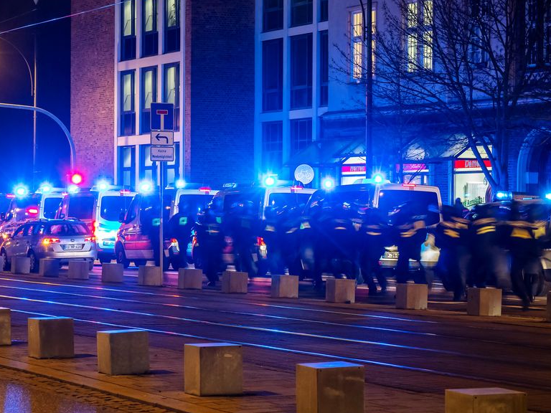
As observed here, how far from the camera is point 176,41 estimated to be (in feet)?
173

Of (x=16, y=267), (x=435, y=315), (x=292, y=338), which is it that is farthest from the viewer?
(x=16, y=267)

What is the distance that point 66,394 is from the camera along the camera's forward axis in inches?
394

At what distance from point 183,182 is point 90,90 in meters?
24.1

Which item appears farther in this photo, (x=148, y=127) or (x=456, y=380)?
(x=148, y=127)

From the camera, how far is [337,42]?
41406mm

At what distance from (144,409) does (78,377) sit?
69.6 inches

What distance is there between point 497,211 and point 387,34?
18.5m

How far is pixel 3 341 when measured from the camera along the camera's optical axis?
1365 centimetres

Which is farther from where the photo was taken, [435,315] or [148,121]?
[148,121]

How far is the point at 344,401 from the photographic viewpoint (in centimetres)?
872

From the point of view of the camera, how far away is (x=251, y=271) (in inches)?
1069

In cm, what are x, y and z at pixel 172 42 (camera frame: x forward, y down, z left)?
(5292, -724, 454)

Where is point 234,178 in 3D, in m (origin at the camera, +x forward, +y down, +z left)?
(52.53, -1.21, 1.80)

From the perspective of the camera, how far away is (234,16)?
51856 mm

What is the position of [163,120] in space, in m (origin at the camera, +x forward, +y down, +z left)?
(25.03, -1.79, 2.34)

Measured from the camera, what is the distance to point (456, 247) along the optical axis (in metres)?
20.8

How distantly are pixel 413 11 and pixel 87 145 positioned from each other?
26.6m

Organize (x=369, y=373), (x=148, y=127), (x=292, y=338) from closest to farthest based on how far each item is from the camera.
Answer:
(x=369, y=373) < (x=292, y=338) < (x=148, y=127)

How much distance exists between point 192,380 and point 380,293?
14.3 m

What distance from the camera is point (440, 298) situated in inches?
899

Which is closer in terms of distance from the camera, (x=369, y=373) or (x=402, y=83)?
(x=369, y=373)

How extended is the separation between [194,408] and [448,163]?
29.0m
